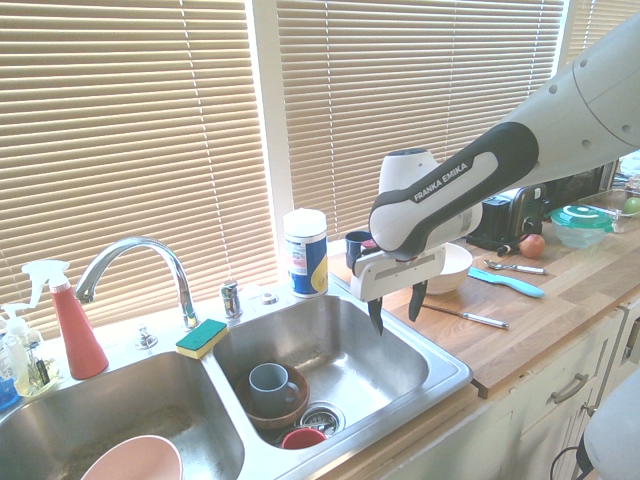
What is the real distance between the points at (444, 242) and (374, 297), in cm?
18.6
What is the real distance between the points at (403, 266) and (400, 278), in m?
0.023
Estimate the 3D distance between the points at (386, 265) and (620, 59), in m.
0.425
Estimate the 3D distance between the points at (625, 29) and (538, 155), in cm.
12.2
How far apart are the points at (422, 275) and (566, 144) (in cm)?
39.4
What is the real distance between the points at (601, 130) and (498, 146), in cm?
8.8
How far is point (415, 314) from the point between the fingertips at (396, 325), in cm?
4.4
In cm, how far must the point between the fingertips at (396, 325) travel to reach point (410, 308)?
4.6
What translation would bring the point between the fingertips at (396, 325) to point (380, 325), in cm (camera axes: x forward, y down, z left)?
-3.9, -0.9, 3.8
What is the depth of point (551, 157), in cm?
39.6
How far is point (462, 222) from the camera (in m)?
0.563
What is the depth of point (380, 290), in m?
0.701
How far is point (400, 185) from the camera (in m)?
0.625
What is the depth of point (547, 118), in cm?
39.1
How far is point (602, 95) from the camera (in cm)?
35.6
